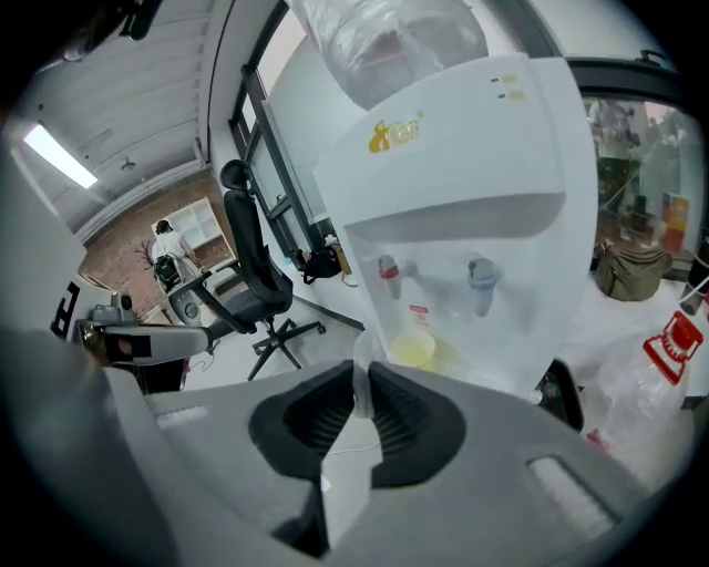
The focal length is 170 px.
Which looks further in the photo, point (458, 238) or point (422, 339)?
point (422, 339)

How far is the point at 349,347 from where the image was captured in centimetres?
104.2

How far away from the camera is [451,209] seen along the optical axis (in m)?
0.154

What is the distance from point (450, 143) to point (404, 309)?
0.254m

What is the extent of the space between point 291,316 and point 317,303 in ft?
1.137

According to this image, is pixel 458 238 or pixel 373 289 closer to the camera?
pixel 458 238

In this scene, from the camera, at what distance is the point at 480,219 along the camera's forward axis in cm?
13.9

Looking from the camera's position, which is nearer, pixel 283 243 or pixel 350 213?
pixel 350 213

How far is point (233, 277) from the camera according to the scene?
2.515 m

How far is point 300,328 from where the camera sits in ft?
4.027

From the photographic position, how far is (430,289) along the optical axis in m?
0.234

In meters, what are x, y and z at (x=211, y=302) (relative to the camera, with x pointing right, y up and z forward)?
(-0.712, -0.104, 0.658)

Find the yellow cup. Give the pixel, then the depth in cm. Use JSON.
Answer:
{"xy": [412, 351], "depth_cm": 27.9}

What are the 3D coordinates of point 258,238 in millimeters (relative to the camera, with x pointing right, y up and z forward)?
(-632, 272, 961)

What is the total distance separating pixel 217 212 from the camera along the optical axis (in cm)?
228.6

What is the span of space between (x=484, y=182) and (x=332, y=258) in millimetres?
1071

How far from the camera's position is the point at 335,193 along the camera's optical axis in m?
0.213

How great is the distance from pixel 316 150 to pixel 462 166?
1.266 metres
